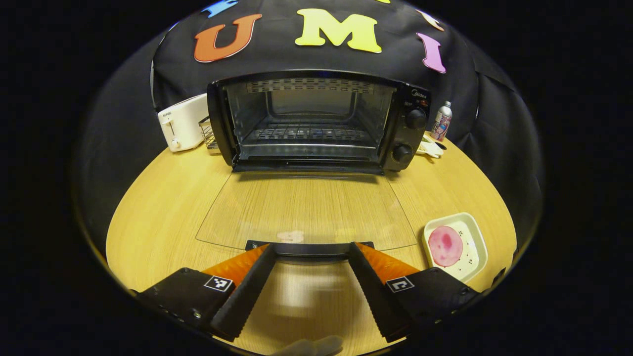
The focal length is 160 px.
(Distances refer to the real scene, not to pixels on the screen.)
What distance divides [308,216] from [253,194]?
0.307ft

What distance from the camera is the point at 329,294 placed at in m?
0.125

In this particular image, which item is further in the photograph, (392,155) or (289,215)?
(392,155)

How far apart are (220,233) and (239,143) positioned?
0.527 ft

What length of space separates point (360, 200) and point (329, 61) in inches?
20.79

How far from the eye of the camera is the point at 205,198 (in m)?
0.216

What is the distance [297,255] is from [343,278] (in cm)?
6.0

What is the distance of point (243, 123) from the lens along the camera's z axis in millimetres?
235

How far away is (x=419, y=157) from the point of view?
0.323m

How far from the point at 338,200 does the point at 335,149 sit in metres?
0.098

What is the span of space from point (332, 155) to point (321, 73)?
146 millimetres

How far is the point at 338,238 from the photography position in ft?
0.590

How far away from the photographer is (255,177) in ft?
0.841

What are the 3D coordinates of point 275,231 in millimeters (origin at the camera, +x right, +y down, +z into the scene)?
(-50, 71, 185)

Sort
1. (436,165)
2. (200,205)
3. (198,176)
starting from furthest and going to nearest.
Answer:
(436,165)
(198,176)
(200,205)

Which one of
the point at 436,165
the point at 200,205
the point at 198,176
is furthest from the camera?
the point at 436,165

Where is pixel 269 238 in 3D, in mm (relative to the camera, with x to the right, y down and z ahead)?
(-56, 80, 176)

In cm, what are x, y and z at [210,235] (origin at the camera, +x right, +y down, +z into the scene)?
(-14.4, 8.4, 16.9)

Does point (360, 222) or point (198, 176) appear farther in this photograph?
point (198, 176)

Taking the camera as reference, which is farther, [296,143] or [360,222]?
[296,143]

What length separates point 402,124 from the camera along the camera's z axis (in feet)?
0.615

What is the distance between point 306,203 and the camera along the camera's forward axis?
0.219 m

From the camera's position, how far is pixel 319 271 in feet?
0.487
